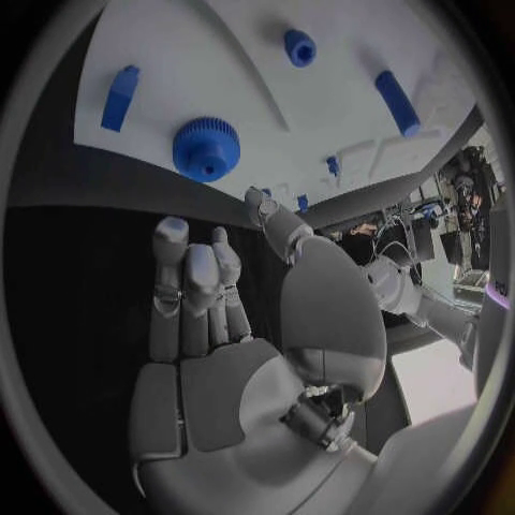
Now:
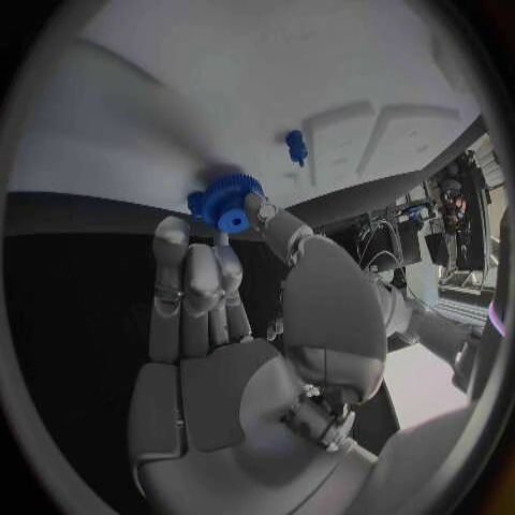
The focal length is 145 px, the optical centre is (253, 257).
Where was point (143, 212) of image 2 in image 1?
[215, 202]
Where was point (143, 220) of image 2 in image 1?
[211, 209]
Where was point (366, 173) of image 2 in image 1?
[375, 177]
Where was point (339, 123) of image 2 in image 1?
[356, 153]
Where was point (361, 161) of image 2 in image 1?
[370, 170]
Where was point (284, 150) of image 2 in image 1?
[325, 167]
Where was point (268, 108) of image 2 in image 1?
[322, 147]
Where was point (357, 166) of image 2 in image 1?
[369, 173]
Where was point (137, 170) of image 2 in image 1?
[240, 170]
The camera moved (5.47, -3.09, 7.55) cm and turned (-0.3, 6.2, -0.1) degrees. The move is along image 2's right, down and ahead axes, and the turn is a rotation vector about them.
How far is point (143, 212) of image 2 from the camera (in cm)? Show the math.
Match in image 1: (215, 202)
Lens distortion: too large to triangulate
Depth ≈ 15.4 cm
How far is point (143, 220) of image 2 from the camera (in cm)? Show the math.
Match in image 1: (211, 209)
Lens distortion: too large to triangulate
Depth ≈ 17.2 cm
